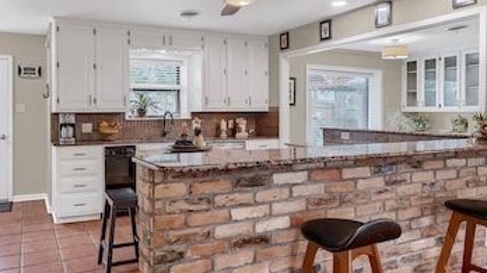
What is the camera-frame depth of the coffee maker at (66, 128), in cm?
492.2
